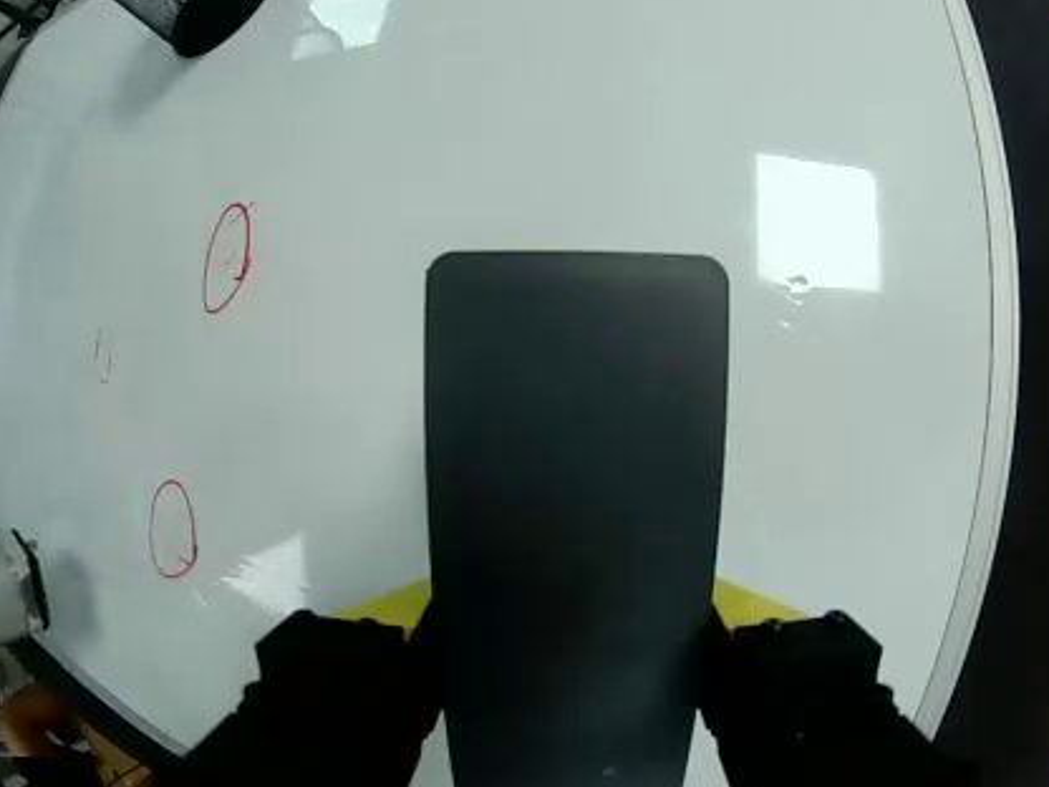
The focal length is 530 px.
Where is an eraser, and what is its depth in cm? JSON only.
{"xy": [573, 510], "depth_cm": 8.4}
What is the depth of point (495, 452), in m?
0.084
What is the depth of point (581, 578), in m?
0.084
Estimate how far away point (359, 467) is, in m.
0.192
